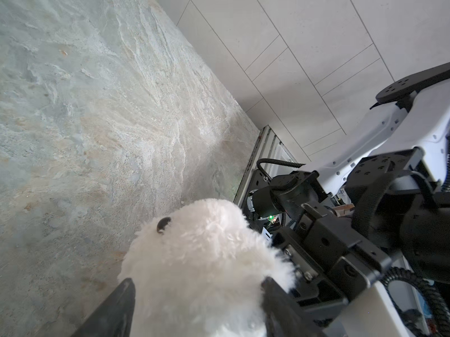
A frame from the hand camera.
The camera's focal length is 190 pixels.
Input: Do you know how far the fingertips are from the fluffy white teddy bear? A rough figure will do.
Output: Approx. 14 millimetres.
